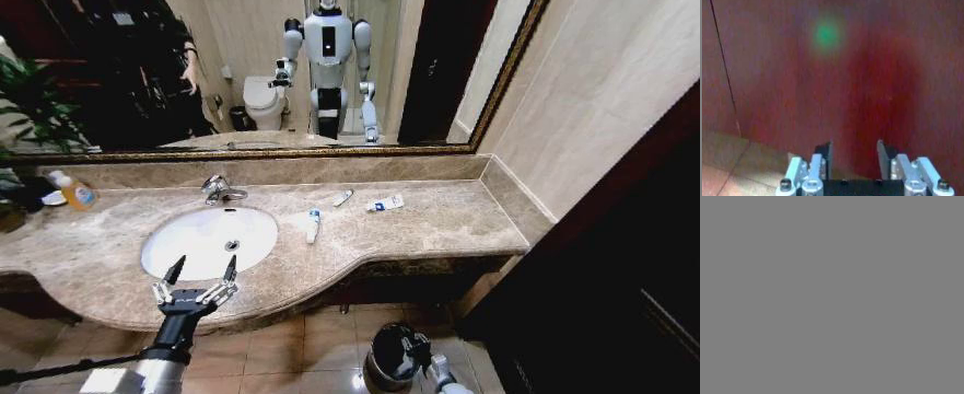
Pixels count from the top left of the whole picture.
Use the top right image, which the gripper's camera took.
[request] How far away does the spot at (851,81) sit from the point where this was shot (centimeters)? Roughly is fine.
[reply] 48 centimeters
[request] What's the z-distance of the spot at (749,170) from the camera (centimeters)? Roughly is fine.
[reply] 86 centimeters
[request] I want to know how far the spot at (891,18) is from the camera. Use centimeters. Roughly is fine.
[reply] 40 centimeters
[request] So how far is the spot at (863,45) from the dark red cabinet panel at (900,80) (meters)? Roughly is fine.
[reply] 0.09 meters
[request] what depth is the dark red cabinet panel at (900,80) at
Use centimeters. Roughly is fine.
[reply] 45 centimeters
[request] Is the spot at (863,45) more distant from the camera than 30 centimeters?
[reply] Yes
